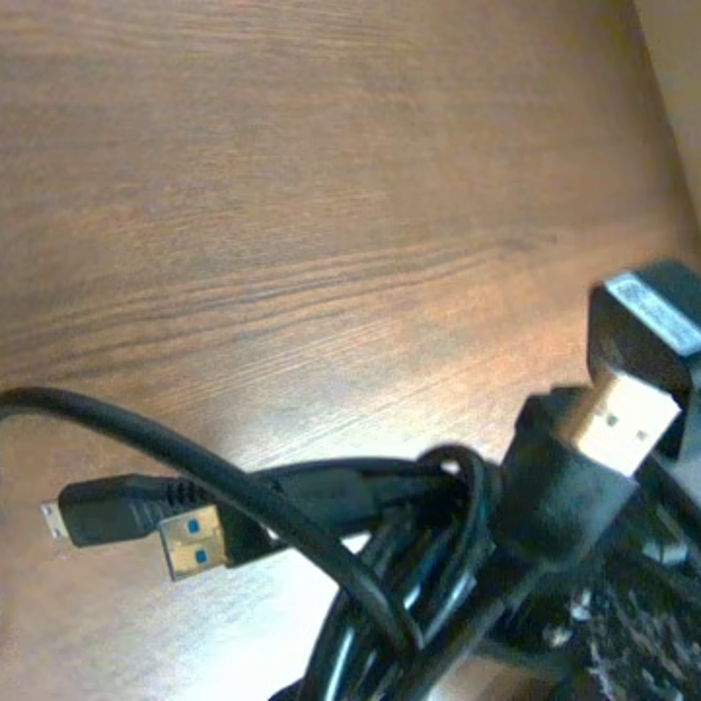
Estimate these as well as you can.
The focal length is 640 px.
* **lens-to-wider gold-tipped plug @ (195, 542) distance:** 18.9 centimetres
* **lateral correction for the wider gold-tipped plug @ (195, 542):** Left
